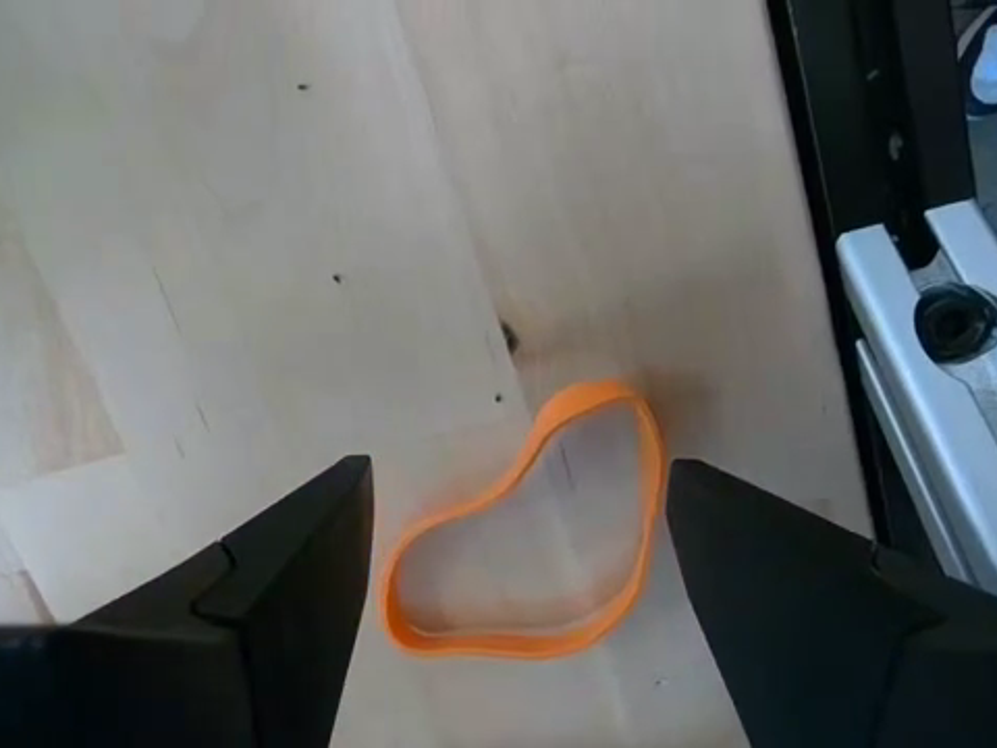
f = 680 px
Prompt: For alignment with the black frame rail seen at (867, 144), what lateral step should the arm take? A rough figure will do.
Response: Probably 5 centimeters right.

